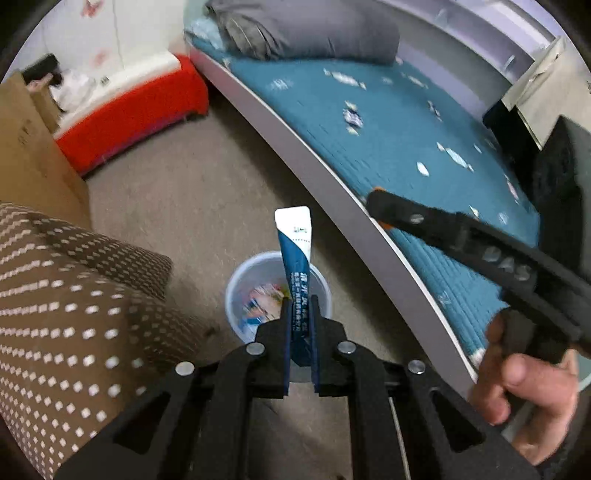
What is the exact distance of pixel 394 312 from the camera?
2.721 ft

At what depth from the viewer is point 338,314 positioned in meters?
0.795

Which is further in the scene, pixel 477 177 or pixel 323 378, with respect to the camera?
pixel 477 177

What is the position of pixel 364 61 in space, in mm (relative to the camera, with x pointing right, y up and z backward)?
(334, 913, -807)

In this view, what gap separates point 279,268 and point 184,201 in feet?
1.753

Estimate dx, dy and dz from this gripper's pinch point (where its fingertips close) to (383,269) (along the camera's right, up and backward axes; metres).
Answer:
(0.213, -0.022, -0.397)

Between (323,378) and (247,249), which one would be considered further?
(247,249)

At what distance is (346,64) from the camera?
0.758 m

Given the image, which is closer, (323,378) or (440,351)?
(323,378)

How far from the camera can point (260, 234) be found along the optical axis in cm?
85.5

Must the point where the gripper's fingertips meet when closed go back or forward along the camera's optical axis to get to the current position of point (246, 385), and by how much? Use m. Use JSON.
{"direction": "back", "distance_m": 0.067}

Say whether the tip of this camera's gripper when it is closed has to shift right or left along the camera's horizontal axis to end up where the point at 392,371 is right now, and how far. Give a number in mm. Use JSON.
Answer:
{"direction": "right", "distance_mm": 36}

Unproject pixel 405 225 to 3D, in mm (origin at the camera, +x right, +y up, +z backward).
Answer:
(47, 9, -90)

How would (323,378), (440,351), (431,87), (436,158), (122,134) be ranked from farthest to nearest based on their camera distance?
(431,87), (122,134), (436,158), (440,351), (323,378)

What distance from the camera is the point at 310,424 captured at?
0.635 m

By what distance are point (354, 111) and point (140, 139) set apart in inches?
42.71

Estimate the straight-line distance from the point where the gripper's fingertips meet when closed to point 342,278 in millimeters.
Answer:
741

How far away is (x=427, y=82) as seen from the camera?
2.960 ft

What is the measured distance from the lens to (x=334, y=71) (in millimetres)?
700

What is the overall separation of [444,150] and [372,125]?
0.972ft

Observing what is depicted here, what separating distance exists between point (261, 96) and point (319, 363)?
0.718m

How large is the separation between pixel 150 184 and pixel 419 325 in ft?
3.742

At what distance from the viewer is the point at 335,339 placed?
0.297 feet

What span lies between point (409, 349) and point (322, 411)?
430mm

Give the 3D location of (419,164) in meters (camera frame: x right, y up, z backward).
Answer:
(0.350, 0.233, -0.548)

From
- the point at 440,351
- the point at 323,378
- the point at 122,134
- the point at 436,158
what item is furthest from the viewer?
the point at 122,134

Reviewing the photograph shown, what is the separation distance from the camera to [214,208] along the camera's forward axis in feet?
2.821
